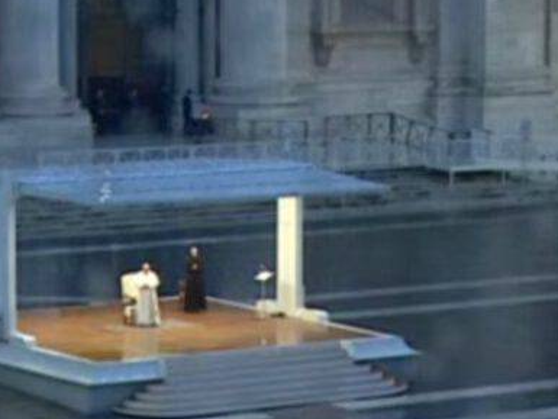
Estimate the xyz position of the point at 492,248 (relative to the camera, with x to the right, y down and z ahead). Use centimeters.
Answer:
(415, 76, 6576)

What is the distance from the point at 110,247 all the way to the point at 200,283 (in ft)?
32.4

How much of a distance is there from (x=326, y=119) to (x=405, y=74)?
122 inches

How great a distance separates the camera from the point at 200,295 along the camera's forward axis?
5540 centimetres

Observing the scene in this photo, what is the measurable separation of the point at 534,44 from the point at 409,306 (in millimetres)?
20754

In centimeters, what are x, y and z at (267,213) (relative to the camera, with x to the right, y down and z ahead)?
(-24, 9, 6906)

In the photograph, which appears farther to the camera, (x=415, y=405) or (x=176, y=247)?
(x=176, y=247)

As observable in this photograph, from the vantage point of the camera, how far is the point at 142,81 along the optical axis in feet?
260

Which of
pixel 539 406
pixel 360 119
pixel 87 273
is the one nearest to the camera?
pixel 539 406

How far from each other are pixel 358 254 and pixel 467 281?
150 inches

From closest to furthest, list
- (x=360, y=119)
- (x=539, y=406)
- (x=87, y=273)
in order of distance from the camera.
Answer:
(x=539, y=406)
(x=87, y=273)
(x=360, y=119)

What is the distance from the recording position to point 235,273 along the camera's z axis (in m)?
61.8

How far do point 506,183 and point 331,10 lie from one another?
732 centimetres

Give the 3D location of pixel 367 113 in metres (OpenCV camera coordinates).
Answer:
(2.04, -2.21, 77.89)

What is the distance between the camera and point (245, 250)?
6475 centimetres

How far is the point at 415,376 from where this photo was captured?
52749 mm

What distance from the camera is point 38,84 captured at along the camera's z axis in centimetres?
7330

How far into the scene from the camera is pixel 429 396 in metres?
51.5

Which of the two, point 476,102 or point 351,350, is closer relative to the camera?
point 351,350

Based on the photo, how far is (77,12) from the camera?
7756 cm

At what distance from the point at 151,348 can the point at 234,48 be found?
24.8 metres

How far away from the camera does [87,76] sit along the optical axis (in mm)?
78871

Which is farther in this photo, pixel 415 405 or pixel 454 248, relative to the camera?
pixel 454 248
